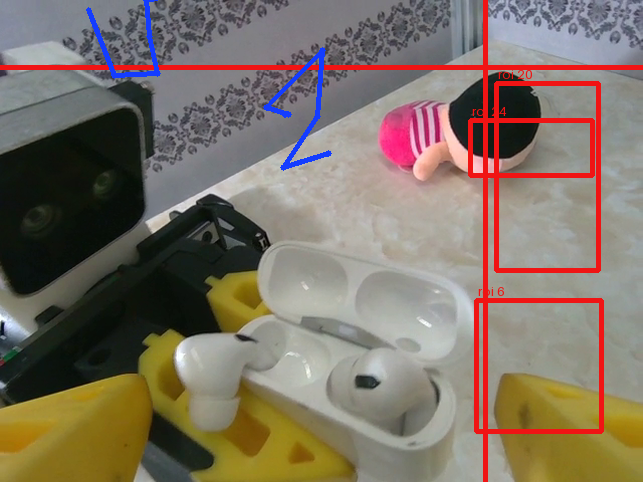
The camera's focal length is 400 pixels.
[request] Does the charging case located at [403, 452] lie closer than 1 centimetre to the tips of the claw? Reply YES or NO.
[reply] NO
